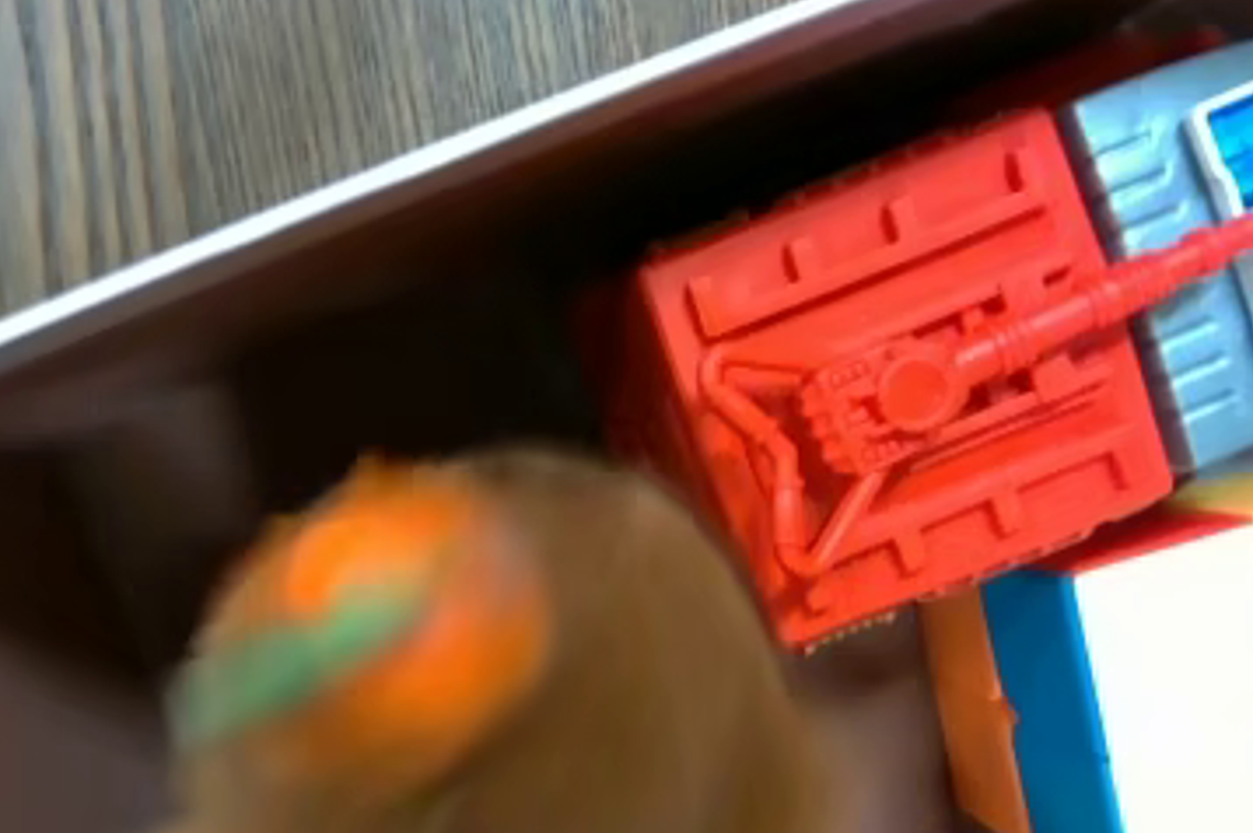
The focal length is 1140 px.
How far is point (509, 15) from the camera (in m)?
0.178
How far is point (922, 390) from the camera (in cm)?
12.0
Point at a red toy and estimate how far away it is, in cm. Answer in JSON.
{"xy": [894, 407], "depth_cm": 12.0}
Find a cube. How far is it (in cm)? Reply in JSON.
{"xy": [1212, 684], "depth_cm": 14.2}
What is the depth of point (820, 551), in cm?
12.6
